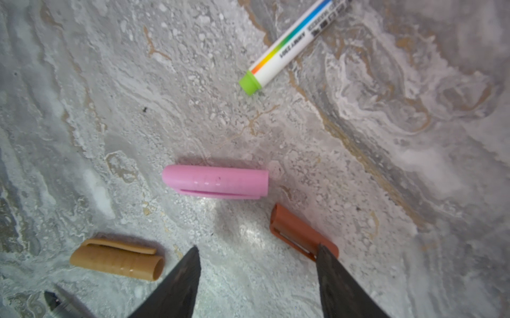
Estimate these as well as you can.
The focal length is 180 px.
Would the centre of the photo get closer to the tan cap located at (118, 261) if the tan cap located at (118, 261) were nudged slightly rightward?
=> yes
Poking the tan cap located at (118, 261) so it moves toward the image's vertical centre line: right or left side?
=> left
Suppose the pink cap located at (218, 182) and the dark brown cap located at (298, 233) swapped spots. In the image, which side of the pink cap located at (218, 182) would the dark brown cap located at (298, 233) then be on: left or right?
=> left
